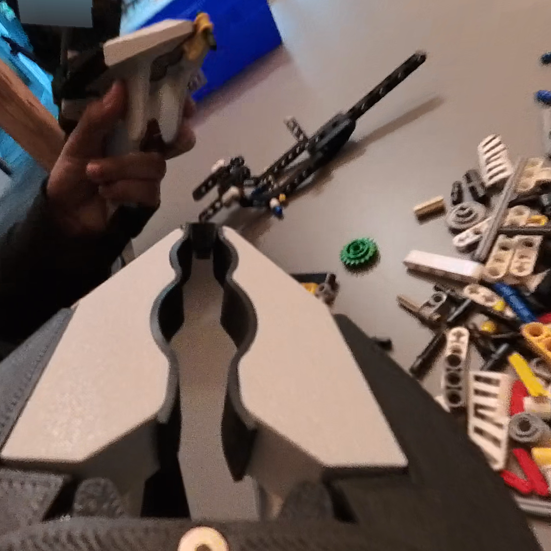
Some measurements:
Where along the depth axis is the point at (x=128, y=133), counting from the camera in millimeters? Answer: 256 mm
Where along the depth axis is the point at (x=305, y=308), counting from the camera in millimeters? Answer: 98 mm
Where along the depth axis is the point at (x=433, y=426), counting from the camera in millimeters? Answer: 76 mm
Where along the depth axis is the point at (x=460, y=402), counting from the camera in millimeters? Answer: 179 mm
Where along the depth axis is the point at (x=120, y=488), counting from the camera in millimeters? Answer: 68 mm
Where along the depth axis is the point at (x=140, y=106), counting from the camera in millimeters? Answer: 244 mm
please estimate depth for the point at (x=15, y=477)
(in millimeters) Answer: 57 mm
